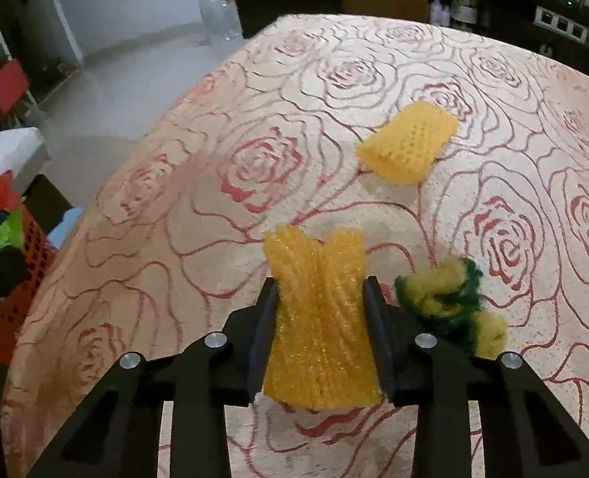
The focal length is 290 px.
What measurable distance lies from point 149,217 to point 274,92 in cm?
15.9

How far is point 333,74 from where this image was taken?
0.838ft

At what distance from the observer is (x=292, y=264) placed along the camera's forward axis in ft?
0.40

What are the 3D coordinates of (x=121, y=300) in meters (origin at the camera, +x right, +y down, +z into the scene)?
(-0.111, 0.041, 0.161)

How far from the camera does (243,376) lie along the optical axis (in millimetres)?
71

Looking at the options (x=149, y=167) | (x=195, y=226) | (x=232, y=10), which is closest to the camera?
(x=195, y=226)

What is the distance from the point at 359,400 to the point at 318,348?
28 mm

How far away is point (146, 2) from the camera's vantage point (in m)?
1.52

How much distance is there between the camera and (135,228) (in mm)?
189

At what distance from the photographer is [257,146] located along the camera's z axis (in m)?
0.21

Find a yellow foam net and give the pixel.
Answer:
(318, 330)

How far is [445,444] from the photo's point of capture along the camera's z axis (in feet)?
0.14

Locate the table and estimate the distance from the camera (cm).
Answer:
(229,188), 19.3 cm

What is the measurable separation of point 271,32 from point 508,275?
424mm

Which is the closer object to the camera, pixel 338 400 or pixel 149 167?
pixel 338 400

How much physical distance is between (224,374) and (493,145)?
0.23 metres

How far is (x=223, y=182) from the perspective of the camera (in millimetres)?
197

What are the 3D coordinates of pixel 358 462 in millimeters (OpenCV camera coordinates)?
(25, 100, 99)

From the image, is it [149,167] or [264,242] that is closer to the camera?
[264,242]
